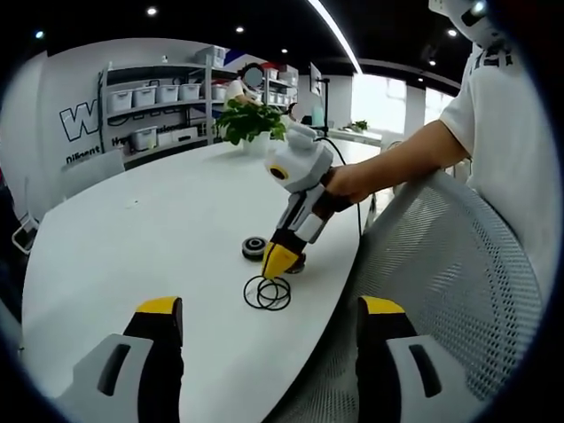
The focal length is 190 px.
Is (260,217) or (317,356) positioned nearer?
(317,356)

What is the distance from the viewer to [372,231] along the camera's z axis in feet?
1.105

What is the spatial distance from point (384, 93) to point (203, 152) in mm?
5515

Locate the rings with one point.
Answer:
[268, 293]

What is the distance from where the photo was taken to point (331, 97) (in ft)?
16.069

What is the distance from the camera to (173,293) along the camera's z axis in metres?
0.213

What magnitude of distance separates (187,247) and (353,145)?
5.109ft

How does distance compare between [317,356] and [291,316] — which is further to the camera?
[291,316]

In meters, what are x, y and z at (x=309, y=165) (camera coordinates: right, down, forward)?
(0.032, -0.055, 0.218)

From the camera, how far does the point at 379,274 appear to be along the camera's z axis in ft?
0.748

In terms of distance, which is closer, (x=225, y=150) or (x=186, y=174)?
(x=186, y=174)

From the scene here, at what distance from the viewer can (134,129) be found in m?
1.792

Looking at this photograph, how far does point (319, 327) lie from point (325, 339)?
0.83 inches

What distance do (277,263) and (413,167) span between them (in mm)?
255

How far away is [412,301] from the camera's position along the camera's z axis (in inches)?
5.50

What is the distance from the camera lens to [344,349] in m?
0.162

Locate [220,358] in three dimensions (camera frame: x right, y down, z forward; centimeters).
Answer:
(-6.5, 15.6, 14.6)

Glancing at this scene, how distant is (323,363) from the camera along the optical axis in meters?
0.156
